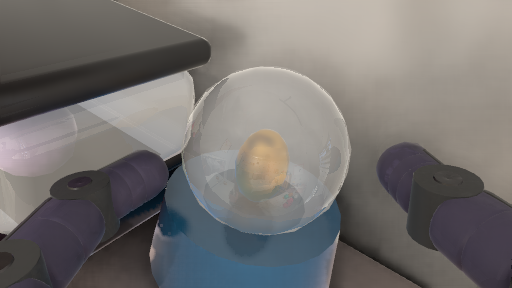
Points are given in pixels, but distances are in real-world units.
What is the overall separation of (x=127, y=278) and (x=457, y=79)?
0.139 meters

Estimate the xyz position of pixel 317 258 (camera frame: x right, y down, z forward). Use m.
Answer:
(0.021, 0.039, 0.139)

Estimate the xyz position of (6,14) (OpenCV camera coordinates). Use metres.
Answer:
(-0.083, -0.043, 0.136)

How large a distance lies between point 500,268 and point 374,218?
9.9 cm

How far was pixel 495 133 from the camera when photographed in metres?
0.144

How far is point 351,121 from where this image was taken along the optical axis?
17.3 centimetres

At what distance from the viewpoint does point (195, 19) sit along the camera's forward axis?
7.93 inches

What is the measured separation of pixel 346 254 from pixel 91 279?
10.6 centimetres

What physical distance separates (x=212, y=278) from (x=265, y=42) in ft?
0.340

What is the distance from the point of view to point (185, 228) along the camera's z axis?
0.453 ft

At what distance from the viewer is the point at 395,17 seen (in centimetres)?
14.9

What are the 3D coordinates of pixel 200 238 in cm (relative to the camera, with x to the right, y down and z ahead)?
(-1.8, 3.1, 13.5)

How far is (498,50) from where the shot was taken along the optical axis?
135 mm

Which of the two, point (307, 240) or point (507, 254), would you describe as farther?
point (307, 240)

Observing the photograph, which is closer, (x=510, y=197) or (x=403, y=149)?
(x=403, y=149)

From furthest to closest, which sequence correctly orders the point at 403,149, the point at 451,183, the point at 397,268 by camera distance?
the point at 397,268 → the point at 403,149 → the point at 451,183

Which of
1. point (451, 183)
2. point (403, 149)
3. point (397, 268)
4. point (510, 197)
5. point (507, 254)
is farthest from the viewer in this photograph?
point (397, 268)

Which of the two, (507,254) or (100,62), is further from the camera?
(100,62)

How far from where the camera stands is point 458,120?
14.9 cm

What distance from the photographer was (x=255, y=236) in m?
0.141

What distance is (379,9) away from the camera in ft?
0.496

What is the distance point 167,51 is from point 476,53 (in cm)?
10.4

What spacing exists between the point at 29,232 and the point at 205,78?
13.1 cm
